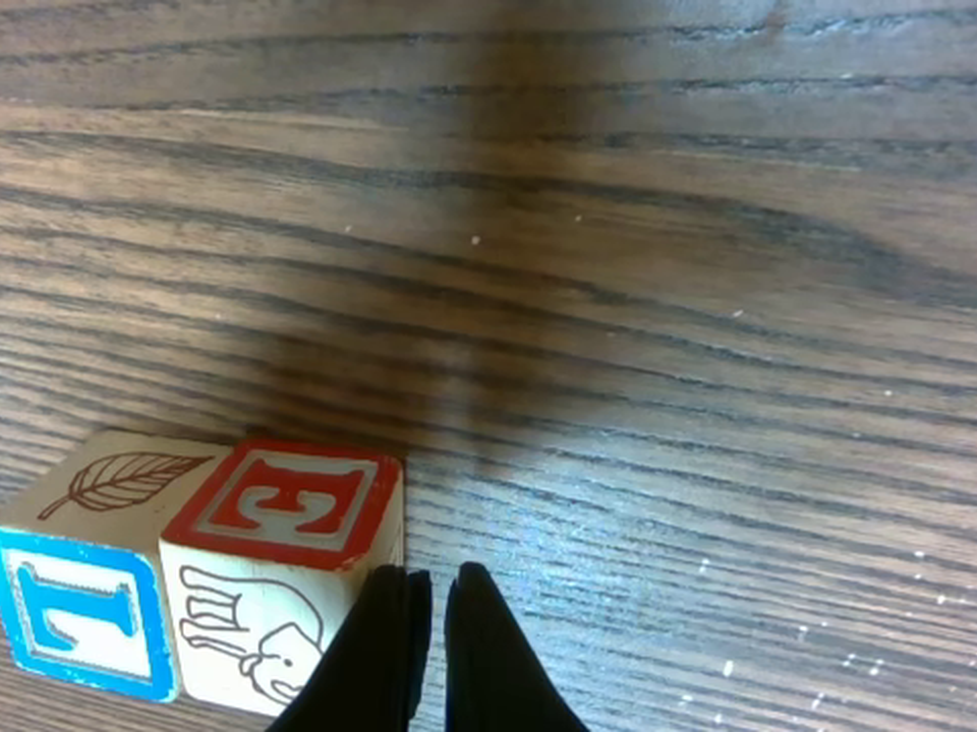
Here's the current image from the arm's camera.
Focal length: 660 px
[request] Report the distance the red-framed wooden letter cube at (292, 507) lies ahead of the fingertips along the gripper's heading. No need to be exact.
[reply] Roughly 9 millimeters ahead of the tips.
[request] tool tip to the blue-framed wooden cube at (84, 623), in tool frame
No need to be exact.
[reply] You'd move 49 millimeters to the left, 7 millimeters down and 2 millimeters forward.
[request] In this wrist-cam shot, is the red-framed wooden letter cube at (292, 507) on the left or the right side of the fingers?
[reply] Going by the photo, left.
